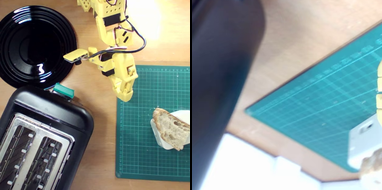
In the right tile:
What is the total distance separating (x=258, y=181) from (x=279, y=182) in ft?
0.20

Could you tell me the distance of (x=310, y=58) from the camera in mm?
312

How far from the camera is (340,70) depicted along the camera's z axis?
1.042ft

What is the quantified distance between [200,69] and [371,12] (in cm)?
19.1

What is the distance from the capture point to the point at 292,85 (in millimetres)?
360

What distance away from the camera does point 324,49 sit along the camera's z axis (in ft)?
0.97

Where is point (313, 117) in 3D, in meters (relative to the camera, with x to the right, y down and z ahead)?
(0.048, 0.040, 0.421)

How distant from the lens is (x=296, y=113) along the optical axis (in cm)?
42.0

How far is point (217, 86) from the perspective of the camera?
0.479 feet

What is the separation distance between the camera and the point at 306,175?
0.66m

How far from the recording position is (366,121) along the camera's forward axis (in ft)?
1.29

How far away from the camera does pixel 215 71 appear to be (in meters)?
0.15

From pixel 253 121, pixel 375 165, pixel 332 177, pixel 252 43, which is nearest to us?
pixel 252 43

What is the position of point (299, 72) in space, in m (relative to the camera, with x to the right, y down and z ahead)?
(0.019, -0.033, 0.335)

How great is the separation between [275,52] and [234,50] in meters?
0.15

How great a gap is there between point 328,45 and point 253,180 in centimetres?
40.2

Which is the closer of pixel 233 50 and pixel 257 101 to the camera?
pixel 233 50

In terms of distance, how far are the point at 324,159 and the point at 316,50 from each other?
0.34m

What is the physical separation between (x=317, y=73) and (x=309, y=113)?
0.10 metres

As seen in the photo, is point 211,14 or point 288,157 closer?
point 211,14

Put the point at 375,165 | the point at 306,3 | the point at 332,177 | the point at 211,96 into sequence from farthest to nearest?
the point at 332,177, the point at 375,165, the point at 306,3, the point at 211,96

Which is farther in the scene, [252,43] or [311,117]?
[311,117]

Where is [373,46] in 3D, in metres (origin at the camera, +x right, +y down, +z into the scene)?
(0.097, -0.054, 0.280)
